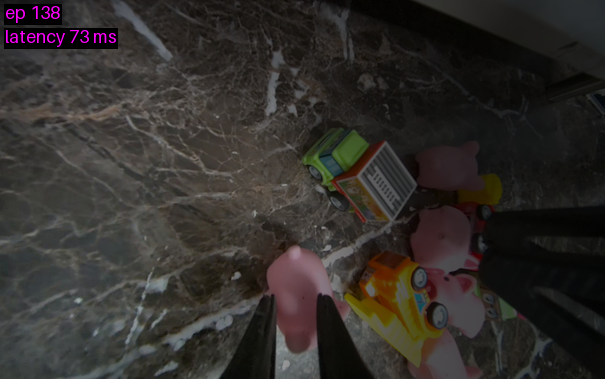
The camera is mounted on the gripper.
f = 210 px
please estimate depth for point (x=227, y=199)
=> About 4.4 inches from the camera.
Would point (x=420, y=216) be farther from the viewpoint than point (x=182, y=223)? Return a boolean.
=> true
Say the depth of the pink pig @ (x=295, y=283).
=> 3.8 inches.
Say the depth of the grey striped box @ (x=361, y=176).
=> 3.9 inches.
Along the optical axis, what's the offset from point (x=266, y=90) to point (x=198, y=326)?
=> -0.9 inches, approximately.
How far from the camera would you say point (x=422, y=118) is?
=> 6.8 inches, roughly.
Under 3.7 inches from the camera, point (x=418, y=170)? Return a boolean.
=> false
